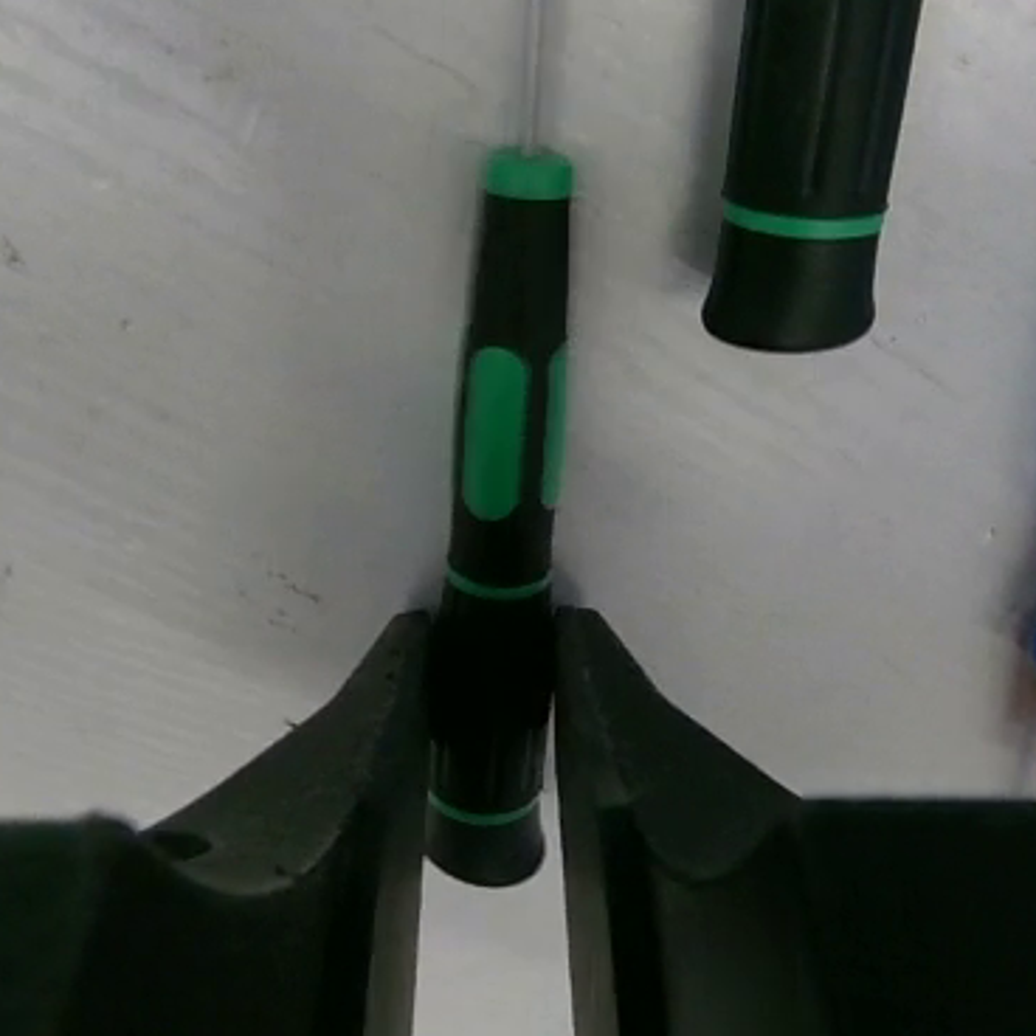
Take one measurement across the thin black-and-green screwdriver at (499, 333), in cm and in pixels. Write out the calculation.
Actual size ≈ 1.1 cm
Edge pixels: (464, 331), (565, 337)
Size in pixels = sqrt((565 - 464)^2 + (337 - 331)^2) = 101 px
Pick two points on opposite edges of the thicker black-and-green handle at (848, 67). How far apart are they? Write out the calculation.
Actual size ≈ 1.6 cm
Edge pixels: (740, 53), (908, 76)
Size in pixels = sqrt((908 - 740)^2 + (76 - 53)^2) = 170 px
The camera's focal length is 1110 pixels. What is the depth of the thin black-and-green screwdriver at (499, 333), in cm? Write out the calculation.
Depth = focal length * actual size / size in pixels = 1110 * 1.1 / 101 = 12.1 cm
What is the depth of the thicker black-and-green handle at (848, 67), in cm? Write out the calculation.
Depth = focal length * actual size / size in pixels = 1110 * 1.6 / 170 = 10.4 cm
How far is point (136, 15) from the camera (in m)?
0.108
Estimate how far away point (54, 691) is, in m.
0.150
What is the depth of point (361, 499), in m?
0.137
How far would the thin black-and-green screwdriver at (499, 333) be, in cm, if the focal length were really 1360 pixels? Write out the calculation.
Depth = focal length * actual size / size in pixels = 1360 * 1.1 / 101 = 14.8 cm
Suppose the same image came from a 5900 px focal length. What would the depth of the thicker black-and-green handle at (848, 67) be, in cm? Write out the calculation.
Depth = focal length * actual size / size in pixels = 5900 * 1.6 / 170 = 55.5 cm
